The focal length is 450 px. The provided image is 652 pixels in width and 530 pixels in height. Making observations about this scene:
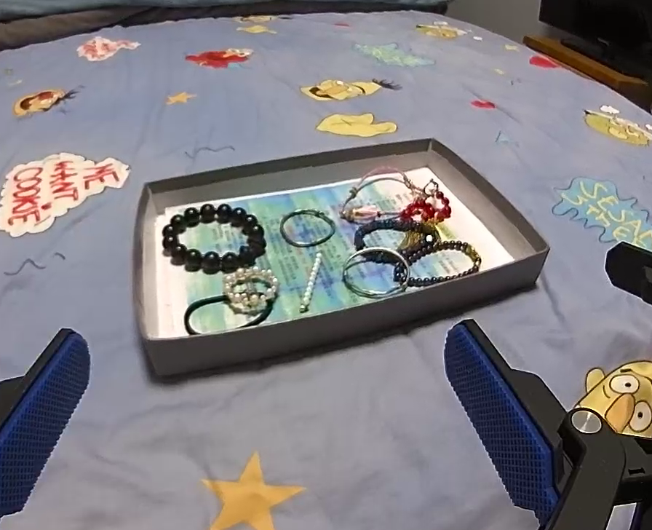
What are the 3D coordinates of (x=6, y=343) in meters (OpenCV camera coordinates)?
(-0.226, 0.066, 0.261)

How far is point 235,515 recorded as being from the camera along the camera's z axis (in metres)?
0.204

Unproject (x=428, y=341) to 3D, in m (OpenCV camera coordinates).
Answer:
(0.069, 0.052, 0.293)

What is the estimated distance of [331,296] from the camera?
1.070 ft

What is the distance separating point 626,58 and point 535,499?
171.0cm

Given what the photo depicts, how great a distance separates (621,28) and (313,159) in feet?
4.912

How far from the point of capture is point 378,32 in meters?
0.933

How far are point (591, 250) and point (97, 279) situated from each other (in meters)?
0.436

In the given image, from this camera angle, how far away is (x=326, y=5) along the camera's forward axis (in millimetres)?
1114

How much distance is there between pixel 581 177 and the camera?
47.2 cm

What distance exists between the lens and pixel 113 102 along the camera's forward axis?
0.592 meters

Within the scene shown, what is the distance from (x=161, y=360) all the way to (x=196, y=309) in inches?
2.42

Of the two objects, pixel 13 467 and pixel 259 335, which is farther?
pixel 259 335

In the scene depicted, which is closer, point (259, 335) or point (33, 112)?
point (259, 335)

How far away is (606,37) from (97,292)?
174.2 cm

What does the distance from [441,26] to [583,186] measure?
2.624ft

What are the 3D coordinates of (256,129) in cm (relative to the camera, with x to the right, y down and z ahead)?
(-8.4, -16.7, 52.8)

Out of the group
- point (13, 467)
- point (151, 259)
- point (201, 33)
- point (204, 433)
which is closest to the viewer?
point (13, 467)

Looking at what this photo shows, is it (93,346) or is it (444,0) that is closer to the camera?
(93,346)

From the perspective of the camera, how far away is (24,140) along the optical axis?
0.488m

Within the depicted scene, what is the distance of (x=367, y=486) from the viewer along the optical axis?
0.221m

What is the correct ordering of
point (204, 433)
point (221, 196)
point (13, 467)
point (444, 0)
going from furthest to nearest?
point (444, 0), point (221, 196), point (204, 433), point (13, 467)

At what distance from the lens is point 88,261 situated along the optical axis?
33.6cm
